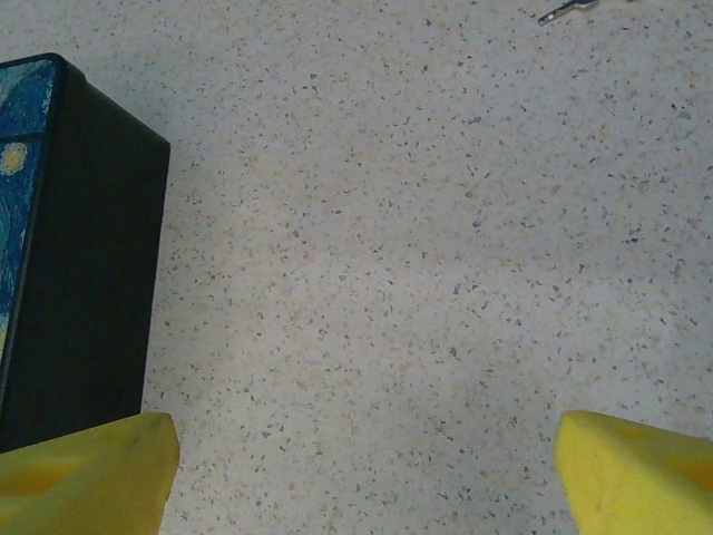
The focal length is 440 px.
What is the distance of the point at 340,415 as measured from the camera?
8.98 inches

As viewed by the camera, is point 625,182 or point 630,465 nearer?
point 630,465

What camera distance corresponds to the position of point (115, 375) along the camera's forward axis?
0.243 m

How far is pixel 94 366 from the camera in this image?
0.229 meters

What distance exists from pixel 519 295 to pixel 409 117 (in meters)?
0.120

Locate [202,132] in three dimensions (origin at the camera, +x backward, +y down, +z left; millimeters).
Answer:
(-293, -94, 105)

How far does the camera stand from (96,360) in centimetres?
23.1

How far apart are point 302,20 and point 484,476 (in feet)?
0.970

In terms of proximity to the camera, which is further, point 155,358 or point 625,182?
point 155,358

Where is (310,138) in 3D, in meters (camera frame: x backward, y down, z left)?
(-0.270, -0.082, 0.030)

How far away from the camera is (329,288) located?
24.5 cm

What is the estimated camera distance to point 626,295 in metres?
0.205

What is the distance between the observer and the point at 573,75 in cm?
23.4

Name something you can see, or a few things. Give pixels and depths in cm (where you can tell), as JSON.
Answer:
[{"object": "box", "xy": [94, 258], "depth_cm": 23.1}, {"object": "key", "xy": [563, 11]}]

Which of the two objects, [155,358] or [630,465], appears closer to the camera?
[630,465]

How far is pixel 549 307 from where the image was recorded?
0.213m

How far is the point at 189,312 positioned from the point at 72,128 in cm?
11.6

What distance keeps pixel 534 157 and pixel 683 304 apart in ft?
0.326
